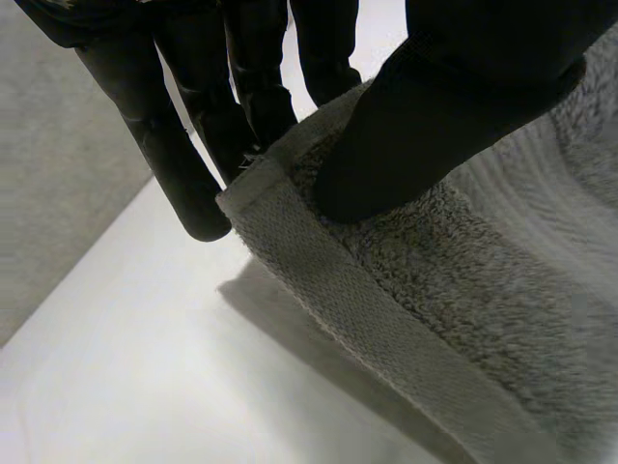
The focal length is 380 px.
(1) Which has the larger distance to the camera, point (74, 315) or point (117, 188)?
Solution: point (117, 188)
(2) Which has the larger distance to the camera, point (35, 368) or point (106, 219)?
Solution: point (106, 219)
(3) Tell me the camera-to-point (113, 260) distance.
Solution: about 0.525 m
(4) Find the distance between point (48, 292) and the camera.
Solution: about 0.571 m
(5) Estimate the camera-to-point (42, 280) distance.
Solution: about 0.564 m
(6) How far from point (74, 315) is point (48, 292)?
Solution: about 0.126 m
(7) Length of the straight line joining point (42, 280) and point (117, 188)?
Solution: about 0.177 m
